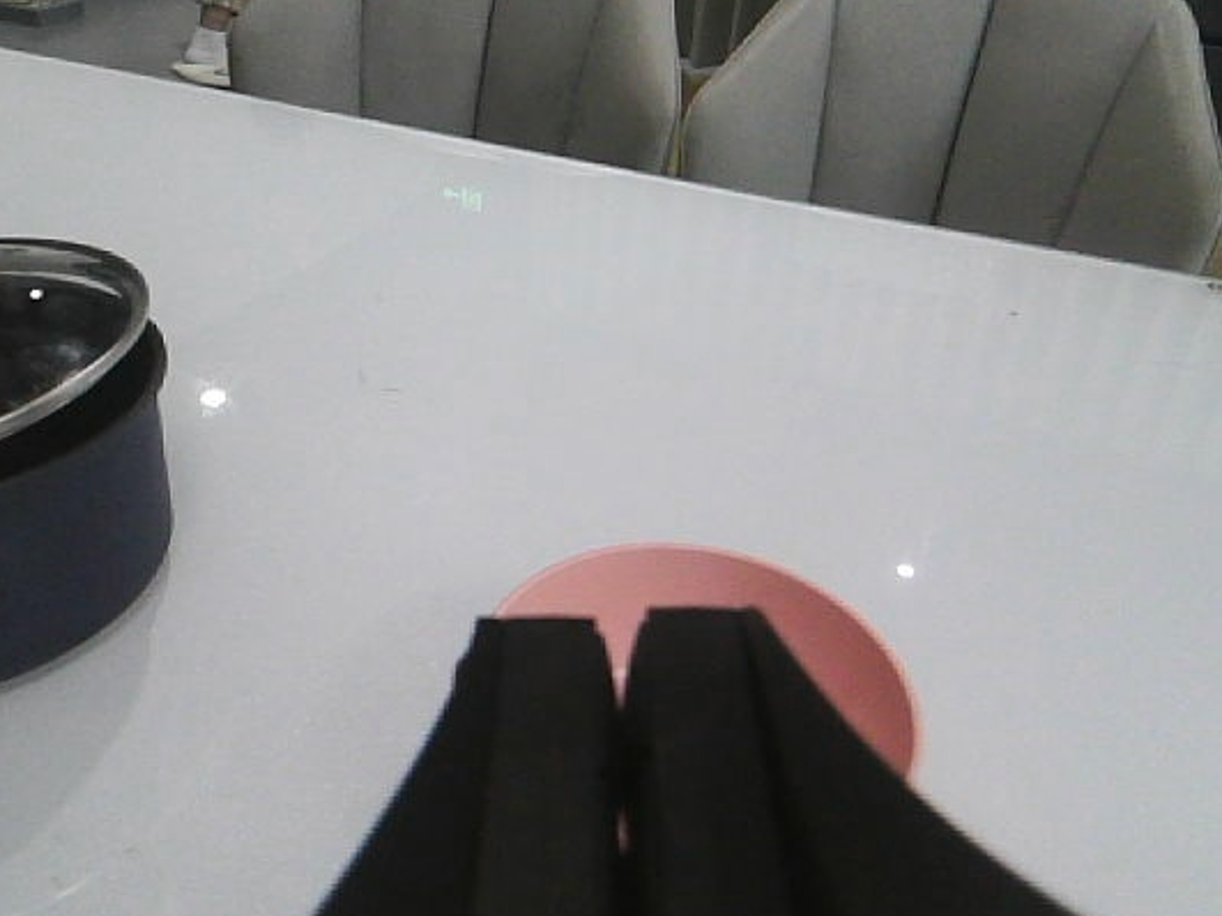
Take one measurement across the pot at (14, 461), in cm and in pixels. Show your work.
Physical span ≈ 16.3 cm
Edges: (18, 240), (18, 675)
Span in the image = 675 − 240 = 435 px
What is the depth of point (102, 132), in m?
0.905
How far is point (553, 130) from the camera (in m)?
1.197
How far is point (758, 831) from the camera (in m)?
0.078
